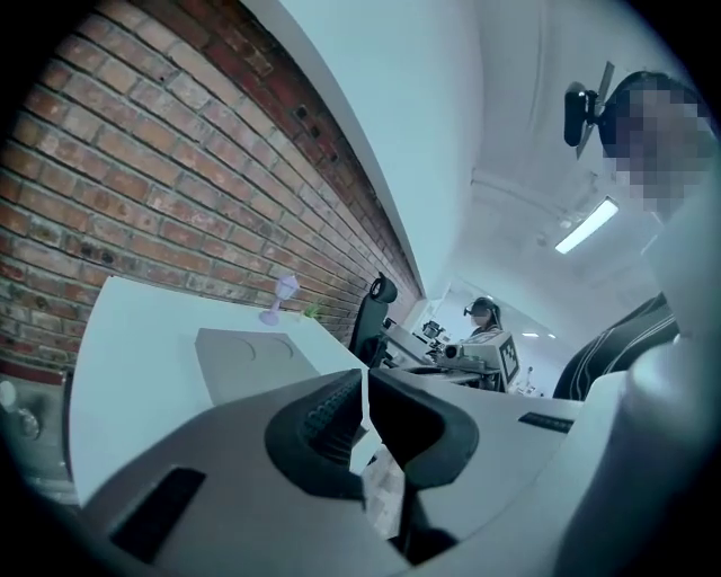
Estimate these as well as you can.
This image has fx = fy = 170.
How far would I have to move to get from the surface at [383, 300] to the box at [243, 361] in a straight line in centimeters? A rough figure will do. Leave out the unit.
85
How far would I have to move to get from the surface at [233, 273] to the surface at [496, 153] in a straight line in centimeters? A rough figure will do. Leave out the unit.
255
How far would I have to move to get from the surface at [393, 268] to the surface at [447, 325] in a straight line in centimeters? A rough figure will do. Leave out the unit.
358
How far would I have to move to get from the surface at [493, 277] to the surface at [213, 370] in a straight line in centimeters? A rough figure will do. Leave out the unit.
357
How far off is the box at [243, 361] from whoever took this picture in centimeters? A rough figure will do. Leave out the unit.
27
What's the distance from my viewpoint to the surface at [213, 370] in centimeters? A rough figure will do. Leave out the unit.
20
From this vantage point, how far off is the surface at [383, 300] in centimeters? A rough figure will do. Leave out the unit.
104
